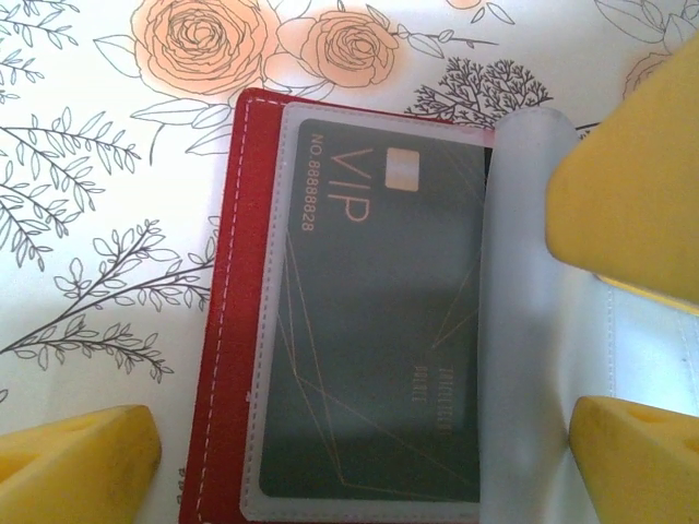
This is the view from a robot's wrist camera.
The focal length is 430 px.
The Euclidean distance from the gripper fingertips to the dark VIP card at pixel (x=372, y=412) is 0.3 centimeters.
